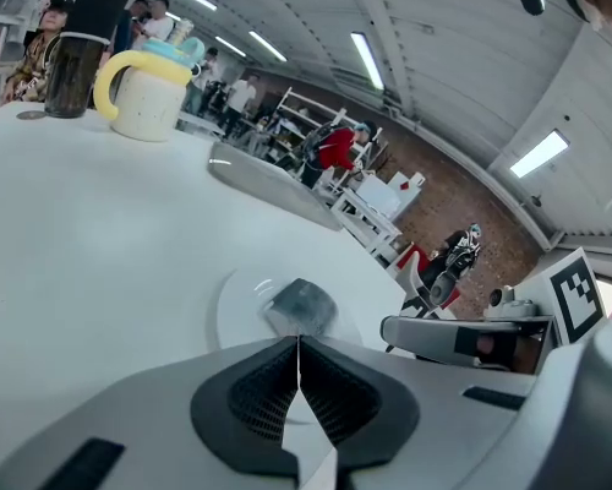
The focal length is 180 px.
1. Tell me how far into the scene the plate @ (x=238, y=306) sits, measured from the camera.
Roughly 0.14 m from the viewpoint.
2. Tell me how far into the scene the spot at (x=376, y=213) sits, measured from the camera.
Roughly 1.63 m from the viewpoint.
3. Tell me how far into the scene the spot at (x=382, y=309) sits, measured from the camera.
Roughly 0.30 m from the viewpoint.
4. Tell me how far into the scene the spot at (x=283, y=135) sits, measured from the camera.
Roughly 3.75 m from the viewpoint.
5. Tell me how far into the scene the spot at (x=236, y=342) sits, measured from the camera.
Roughly 0.11 m from the viewpoint.
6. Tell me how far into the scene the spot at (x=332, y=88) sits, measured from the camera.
Roughly 3.67 m from the viewpoint.
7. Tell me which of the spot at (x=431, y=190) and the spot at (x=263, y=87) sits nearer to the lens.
The spot at (x=431, y=190), I think.
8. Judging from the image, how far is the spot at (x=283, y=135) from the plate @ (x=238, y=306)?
The distance is about 4.42 m.
